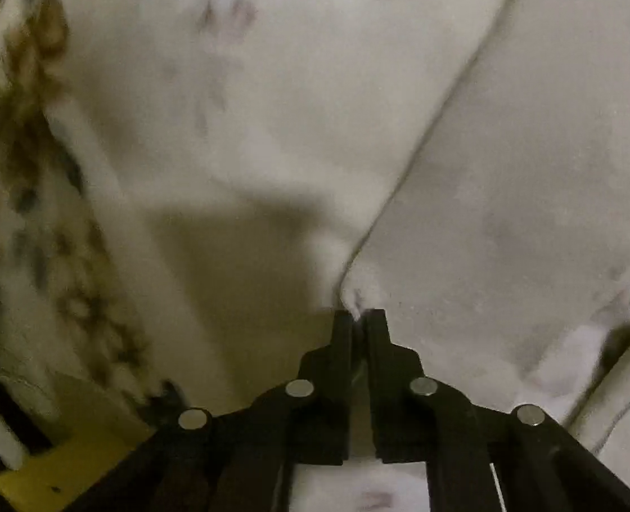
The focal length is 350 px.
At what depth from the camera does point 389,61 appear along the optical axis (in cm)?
10.0

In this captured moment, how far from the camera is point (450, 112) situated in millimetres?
105

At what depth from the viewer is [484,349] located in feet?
0.388

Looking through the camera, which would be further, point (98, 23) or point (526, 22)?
point (98, 23)

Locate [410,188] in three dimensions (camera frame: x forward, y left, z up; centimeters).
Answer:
(11.0, -3.2, 2.2)

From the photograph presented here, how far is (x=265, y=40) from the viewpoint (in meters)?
0.102

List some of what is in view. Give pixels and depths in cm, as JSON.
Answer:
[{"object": "floral bedsheet", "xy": [262, 34], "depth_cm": 10.2}, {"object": "pale beige garment", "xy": [548, 162], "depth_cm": 10.1}]

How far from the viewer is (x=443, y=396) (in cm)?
6.8

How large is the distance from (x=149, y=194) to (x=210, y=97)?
0.138ft

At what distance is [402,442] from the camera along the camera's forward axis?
0.063 metres

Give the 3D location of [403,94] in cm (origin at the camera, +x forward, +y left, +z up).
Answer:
(10.2, -2.9, 5.3)

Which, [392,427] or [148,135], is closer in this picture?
[392,427]

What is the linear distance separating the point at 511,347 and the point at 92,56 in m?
0.227

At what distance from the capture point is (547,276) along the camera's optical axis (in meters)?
0.107

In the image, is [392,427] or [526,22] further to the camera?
[526,22]

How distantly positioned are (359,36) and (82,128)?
0.124 meters

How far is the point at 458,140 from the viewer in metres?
0.105

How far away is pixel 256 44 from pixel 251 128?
1.23 inches
